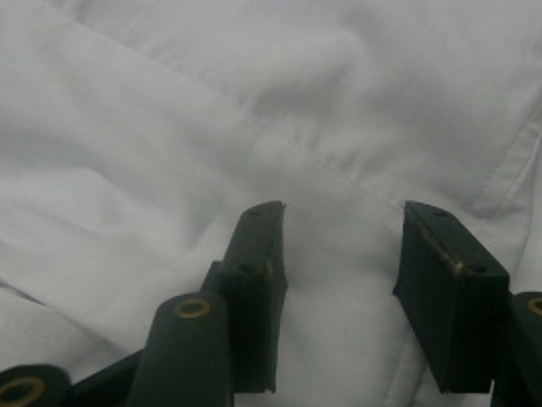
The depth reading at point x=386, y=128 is 12cm.
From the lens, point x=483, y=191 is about 11cm away.
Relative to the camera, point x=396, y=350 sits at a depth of 9cm.
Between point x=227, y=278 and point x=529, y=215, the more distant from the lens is point x=529, y=215.
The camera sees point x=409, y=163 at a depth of 12cm.
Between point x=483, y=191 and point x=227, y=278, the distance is 7cm.
